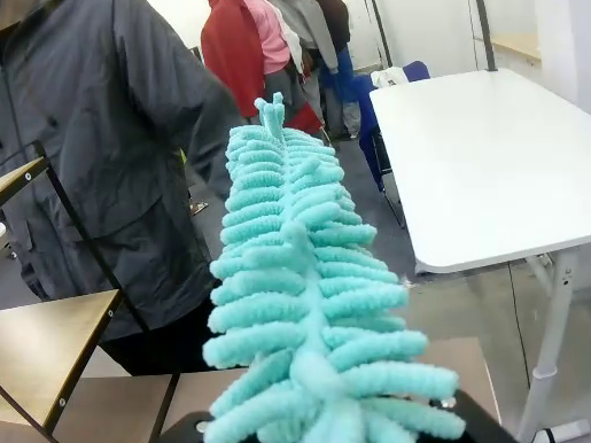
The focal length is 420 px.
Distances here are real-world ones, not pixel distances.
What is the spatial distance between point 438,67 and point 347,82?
2.748 ft

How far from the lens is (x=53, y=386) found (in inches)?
13.23

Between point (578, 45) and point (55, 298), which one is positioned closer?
point (55, 298)

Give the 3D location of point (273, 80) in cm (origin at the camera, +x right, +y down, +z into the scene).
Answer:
(-12.0, -77.6, 219.7)

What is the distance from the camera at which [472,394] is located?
38.5cm

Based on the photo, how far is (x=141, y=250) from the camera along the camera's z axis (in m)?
0.644

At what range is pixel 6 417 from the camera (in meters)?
0.308

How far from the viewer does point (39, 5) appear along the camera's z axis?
1.586ft

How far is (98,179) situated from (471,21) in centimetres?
342.2

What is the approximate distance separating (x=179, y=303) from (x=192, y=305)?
0.027 metres

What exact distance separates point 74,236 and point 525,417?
109.5cm

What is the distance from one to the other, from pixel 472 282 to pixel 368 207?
871 mm

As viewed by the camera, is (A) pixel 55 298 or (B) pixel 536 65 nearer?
(A) pixel 55 298

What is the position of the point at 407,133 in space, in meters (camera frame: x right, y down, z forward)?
(0.298, -0.236, 1.060)

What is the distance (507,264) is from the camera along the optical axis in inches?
66.81

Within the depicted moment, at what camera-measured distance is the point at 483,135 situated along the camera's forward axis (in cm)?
92.7

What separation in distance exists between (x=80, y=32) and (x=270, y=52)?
177.7cm

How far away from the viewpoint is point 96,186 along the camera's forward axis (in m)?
0.577

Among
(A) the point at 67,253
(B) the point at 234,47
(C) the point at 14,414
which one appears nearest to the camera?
(C) the point at 14,414

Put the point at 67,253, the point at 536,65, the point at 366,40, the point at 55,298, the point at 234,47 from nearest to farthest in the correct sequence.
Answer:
1. the point at 67,253
2. the point at 55,298
3. the point at 536,65
4. the point at 234,47
5. the point at 366,40

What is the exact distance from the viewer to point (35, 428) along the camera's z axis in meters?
0.295

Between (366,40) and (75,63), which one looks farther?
(366,40)

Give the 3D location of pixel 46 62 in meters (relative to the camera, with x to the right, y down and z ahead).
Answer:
(-0.363, -0.238, 0.500)
